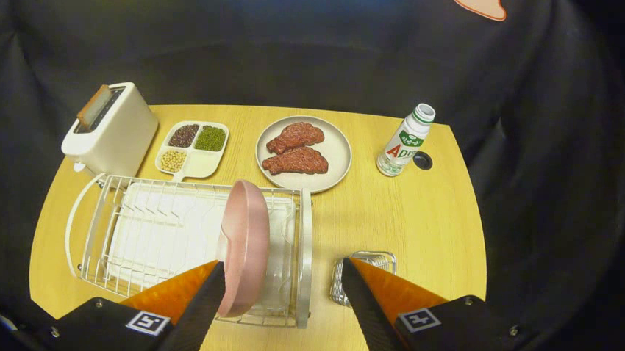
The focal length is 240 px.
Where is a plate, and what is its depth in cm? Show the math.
Location: (332, 148)
Endpoints: (257, 145), (351, 161)
Size in the image = √((351 - 257)² + (161 - 145)²) = 95 px
Physical size ≈ 20.4 cm
Depth = focal length × physical size / size in the image = 240 × 20.4 / 95 = 51.5 cm
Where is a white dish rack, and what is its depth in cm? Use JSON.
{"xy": [152, 238], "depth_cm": 39.2}
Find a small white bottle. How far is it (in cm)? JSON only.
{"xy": [404, 145], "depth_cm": 39.2}
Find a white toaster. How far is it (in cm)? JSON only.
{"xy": [106, 145], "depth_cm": 37.1}
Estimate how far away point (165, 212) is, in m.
0.425
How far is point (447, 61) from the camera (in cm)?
42.9
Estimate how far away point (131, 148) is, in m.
0.453
